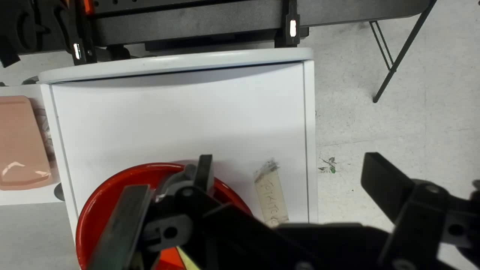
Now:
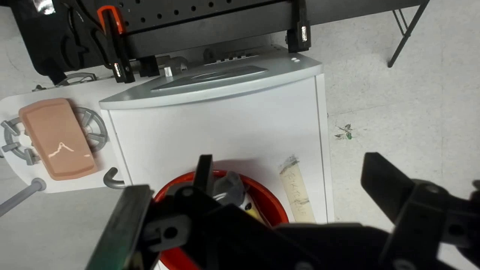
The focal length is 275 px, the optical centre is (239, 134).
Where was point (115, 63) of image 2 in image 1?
[75, 44]
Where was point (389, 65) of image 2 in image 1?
[374, 100]
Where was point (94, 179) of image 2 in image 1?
[47, 191]
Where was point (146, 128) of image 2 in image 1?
[95, 112]
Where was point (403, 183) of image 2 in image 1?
on the gripper
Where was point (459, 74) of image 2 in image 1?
[442, 115]
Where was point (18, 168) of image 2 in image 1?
out of view
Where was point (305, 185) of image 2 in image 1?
[284, 198]
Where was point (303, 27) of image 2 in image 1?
[292, 21]
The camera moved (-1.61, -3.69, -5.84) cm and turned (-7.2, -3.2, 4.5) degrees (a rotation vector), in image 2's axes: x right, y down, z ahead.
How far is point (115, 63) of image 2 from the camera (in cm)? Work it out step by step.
Match in image 1: (75, 44)
Lens distortion: small
With the camera's turn undone = (75, 44) rotated by (7.2, 3.2, -4.5) degrees = (80, 21)
Shift in y = 21 - 63 = -42 px
Pixels from centre = 21 - 134 = -113 px
Depth = (focal length * move down - pixels from centre * move ahead) / shift = (275 * (-3.69) - (-113) * (-5.84)) / (-42) = (-1014.75 - 659.92) / (-42) = -1674.67 / (-42) = 39.9 cm
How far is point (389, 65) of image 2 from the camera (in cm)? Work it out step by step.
Match in image 1: (374, 100)
Lens distortion: small
With the camera's turn undone = (374, 100) rotated by (7.2, 3.2, -4.5) degrees = (393, 51)
Shift in y = 51 - 65 = -14 px
Pixels from centre = 51 - 134 = -83 px
Depth = (focal length * move down - pixels from centre * move ahead) / shift = (275 * (-3.69) - (-83) * (-5.84)) / (-14) = (-1014.75 - 484.72) / (-14) = -1499.47 / (-14) = 107.1 cm
